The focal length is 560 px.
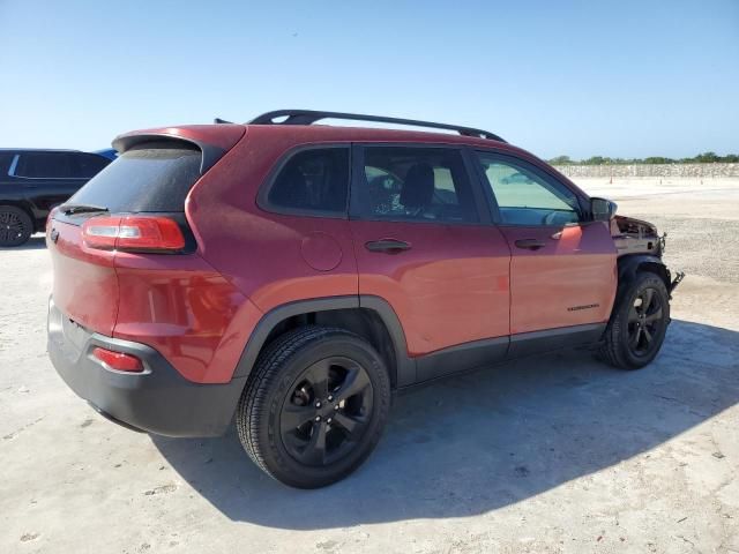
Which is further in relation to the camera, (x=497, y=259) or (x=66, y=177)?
(x=66, y=177)

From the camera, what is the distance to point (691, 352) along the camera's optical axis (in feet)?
15.1

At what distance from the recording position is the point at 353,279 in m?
2.67

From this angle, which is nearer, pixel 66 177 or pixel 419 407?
pixel 419 407

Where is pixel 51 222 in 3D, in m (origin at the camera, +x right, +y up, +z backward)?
(-1.69, 0.29, -2.99)

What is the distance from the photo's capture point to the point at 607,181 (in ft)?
146

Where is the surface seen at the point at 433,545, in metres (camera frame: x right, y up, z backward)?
(0.26, -1.10, -2.30)

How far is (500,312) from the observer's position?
332 centimetres

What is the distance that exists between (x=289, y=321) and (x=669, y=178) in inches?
2133

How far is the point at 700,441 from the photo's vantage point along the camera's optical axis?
315 centimetres

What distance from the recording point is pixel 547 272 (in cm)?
354

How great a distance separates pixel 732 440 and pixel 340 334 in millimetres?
2322

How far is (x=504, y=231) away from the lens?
3365mm

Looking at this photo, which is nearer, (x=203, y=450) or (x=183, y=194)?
(x=183, y=194)

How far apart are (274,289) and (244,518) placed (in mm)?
1038

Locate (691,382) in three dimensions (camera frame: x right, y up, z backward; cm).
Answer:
(229, -75, -400)

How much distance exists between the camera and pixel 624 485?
107 inches

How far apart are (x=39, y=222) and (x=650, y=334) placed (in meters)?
10.8

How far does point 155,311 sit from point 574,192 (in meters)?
2.90

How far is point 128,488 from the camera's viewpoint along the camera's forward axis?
2746mm

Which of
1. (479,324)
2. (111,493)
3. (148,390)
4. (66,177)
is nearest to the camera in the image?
(148,390)

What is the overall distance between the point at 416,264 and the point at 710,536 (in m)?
1.73

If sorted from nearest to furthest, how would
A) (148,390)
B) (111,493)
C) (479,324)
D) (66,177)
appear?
(148,390)
(111,493)
(479,324)
(66,177)
